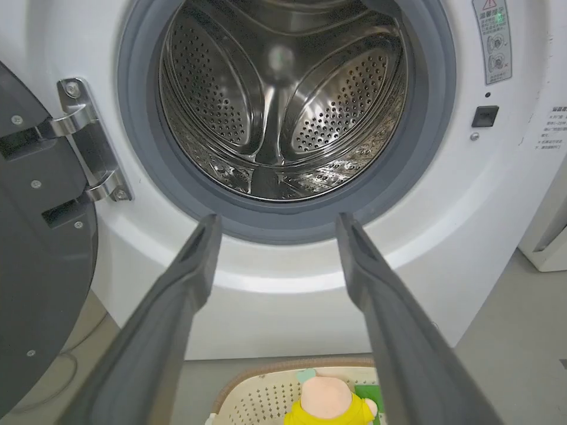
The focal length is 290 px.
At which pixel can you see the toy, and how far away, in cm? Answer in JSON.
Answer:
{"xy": [329, 401], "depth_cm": 40.6}

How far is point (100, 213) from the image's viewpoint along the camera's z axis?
346 millimetres

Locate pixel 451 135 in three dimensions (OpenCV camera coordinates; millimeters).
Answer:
(183, -84, 308)

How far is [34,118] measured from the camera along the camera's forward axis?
23.7 cm

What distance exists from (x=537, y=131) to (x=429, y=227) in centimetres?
15.9

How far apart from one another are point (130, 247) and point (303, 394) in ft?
1.054

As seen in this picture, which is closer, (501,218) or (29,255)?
(29,255)

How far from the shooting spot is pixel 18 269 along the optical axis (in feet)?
0.886

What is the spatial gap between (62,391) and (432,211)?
76.0 cm

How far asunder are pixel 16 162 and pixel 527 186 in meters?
0.519

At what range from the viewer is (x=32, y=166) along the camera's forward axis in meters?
0.247

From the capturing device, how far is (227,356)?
560mm

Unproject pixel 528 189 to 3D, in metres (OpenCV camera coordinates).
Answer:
(0.286, -0.026, 0.326)

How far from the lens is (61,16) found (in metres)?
0.237

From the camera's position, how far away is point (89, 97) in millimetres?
276

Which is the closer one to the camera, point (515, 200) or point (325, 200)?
point (515, 200)

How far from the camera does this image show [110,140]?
30.6cm

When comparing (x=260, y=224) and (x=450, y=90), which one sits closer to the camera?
(x=450, y=90)
